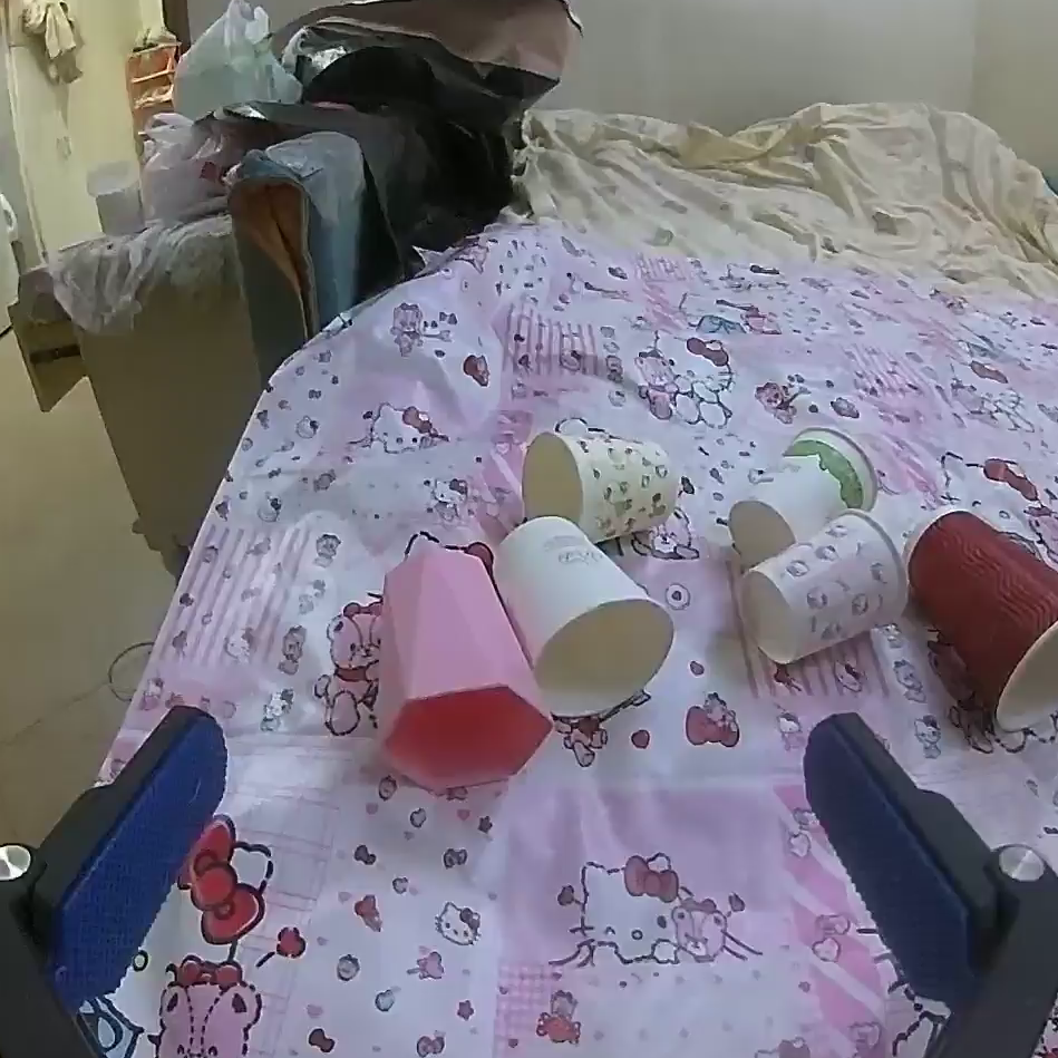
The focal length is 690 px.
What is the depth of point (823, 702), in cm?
31.8
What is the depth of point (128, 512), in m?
1.235
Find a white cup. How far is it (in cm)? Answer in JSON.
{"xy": [796, 495], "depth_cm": 37.2}
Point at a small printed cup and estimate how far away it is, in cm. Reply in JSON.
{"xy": [592, 631], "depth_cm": 28.9}
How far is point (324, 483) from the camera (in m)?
0.425
